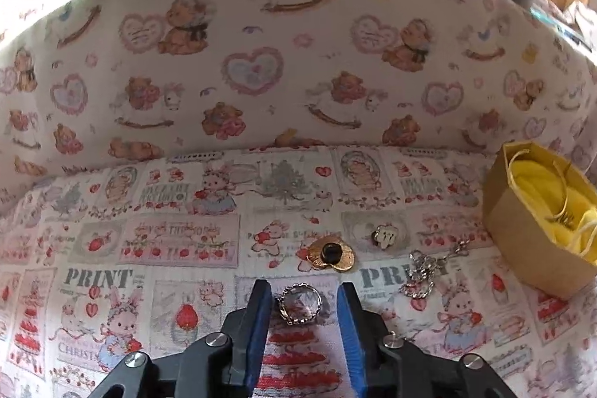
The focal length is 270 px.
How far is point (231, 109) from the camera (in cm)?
16.2
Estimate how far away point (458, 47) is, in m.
0.130
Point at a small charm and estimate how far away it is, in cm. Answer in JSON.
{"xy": [328, 252], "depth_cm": 13.9}
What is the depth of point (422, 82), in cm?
15.4
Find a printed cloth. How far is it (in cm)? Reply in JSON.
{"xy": [101, 266], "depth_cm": 12.6}
